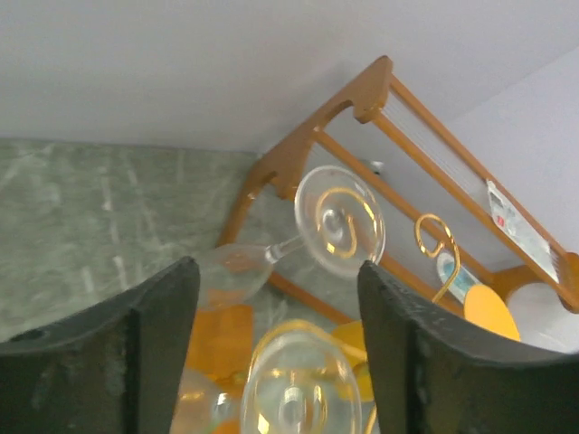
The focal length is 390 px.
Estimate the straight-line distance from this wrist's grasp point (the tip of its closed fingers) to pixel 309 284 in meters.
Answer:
0.519

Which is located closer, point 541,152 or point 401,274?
point 401,274

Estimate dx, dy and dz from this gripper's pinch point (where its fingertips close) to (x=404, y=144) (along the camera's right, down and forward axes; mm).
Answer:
(134, -100, 287)

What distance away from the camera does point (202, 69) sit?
465 millimetres

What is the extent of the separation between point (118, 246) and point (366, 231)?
14.28 inches

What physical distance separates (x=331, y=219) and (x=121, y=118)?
384 mm

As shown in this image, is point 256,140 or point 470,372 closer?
point 470,372

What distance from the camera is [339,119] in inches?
24.16

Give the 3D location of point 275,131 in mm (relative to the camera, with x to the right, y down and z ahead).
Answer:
(-23, -142, 650)

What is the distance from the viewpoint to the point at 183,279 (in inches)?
5.00

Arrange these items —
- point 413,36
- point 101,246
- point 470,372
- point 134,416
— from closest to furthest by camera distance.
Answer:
point 470,372 < point 134,416 < point 101,246 < point 413,36

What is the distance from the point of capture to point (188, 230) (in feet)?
1.844

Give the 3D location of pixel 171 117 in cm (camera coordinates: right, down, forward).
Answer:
(-16.1, -13.6, 53.4)

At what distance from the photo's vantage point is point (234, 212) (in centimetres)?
59.2

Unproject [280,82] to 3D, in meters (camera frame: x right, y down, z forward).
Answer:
(-0.012, -0.184, 0.535)

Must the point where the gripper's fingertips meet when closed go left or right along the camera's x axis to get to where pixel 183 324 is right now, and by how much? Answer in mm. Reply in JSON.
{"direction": "left", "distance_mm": 30}

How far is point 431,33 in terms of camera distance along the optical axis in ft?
1.729

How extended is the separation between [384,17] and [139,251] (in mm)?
424

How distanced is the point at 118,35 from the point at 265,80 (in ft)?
0.629

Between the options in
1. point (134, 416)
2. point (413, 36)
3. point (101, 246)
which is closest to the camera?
point (134, 416)

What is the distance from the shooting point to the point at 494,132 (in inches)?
29.76

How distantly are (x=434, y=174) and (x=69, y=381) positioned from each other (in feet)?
1.484

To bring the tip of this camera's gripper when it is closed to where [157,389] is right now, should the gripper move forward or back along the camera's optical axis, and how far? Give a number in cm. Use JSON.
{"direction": "back", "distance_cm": 4.4}

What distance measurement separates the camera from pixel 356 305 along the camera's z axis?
70.7 cm

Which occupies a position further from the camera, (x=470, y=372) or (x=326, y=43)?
(x=326, y=43)

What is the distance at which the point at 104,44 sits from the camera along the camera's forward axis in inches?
15.38

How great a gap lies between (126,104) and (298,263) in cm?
35.4
